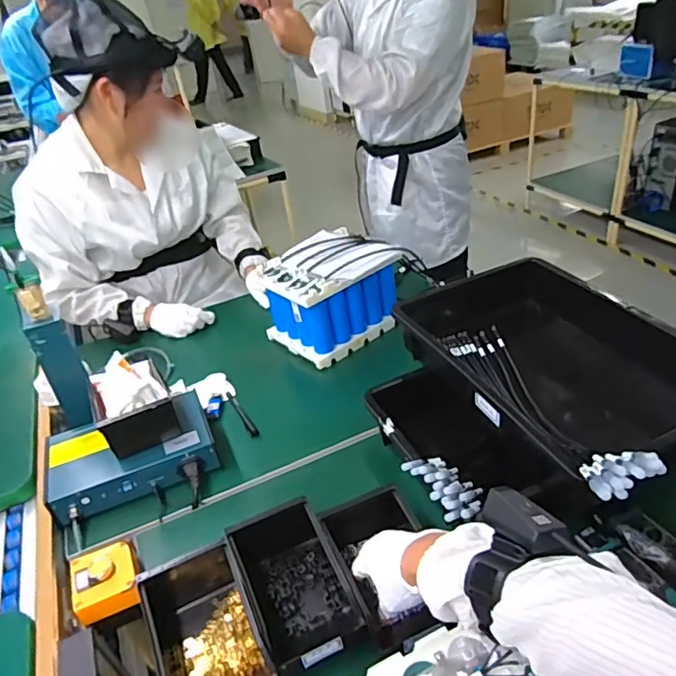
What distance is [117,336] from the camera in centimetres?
118.2

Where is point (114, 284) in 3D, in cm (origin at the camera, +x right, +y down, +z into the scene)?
(-48.7, -11.5, 124.6)

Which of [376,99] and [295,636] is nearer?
[295,636]

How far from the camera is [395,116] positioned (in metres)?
1.42

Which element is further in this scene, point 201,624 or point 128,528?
point 128,528

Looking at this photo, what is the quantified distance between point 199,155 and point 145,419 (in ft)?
2.27

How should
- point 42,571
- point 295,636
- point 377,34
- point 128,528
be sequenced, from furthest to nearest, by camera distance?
point 377,34, point 128,528, point 42,571, point 295,636

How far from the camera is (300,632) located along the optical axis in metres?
0.59

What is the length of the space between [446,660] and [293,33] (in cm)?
130.0

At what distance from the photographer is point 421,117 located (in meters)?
1.44

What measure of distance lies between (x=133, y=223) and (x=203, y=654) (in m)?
0.87

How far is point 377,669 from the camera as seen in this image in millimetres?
414

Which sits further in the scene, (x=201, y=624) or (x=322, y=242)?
(x=322, y=242)

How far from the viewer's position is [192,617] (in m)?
0.63

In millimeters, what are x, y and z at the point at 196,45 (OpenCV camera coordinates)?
(-272, -564, 1124)

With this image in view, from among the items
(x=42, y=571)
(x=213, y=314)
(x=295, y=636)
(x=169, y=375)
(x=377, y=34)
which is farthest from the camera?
(x=377, y=34)

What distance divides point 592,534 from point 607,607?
337mm

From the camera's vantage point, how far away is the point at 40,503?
761 millimetres

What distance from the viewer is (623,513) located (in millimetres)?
625

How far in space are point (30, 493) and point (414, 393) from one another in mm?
582

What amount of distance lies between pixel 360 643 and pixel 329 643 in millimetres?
33

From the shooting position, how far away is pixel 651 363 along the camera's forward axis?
2.483 ft

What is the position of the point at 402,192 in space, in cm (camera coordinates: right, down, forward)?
(18.2, -40.3, 155.2)
